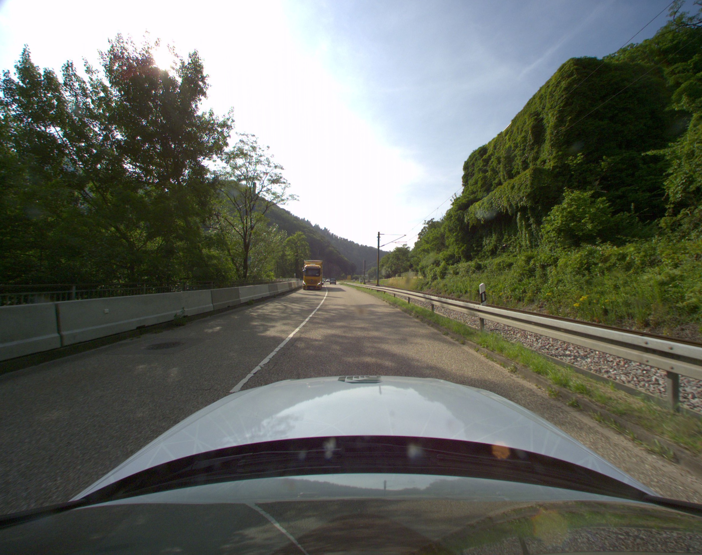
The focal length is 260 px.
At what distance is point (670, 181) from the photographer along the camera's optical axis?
9.64m

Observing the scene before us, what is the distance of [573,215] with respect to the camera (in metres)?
14.3

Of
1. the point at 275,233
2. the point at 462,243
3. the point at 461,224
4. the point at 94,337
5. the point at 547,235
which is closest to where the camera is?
the point at 94,337

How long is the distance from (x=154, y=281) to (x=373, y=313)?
8.61m

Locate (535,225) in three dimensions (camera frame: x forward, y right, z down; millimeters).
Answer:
(20107, 13738, -3788)

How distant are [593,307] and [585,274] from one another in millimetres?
2491

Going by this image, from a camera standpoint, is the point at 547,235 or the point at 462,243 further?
the point at 462,243

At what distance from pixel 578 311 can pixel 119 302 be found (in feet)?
50.2

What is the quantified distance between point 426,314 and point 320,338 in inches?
185

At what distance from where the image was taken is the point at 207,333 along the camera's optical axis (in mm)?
7691

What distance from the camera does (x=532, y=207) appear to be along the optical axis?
20.0 m

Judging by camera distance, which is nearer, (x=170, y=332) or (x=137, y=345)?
(x=137, y=345)

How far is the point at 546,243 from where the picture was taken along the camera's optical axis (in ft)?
63.7

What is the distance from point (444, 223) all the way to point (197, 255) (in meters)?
29.1

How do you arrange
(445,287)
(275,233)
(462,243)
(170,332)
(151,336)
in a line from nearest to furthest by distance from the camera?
(151,336)
(170,332)
(275,233)
(445,287)
(462,243)

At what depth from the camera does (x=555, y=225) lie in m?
14.2

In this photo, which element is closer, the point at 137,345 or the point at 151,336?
the point at 137,345

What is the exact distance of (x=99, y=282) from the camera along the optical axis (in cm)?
777

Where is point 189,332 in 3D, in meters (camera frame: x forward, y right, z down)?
(7.82, -4.97, 1.66)

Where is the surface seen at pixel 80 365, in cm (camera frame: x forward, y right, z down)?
(486, -511, 163)

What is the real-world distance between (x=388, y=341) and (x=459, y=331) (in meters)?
1.88

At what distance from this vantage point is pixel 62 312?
18.1 feet

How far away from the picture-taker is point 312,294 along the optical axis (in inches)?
981
